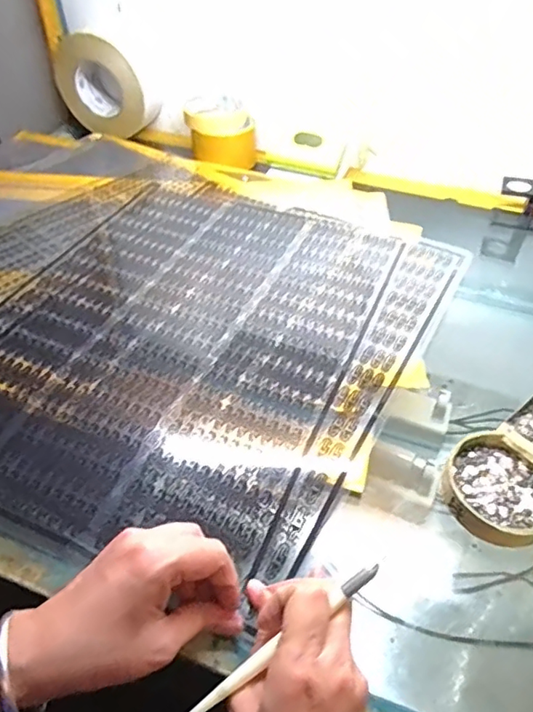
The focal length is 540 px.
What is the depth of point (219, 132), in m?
0.73
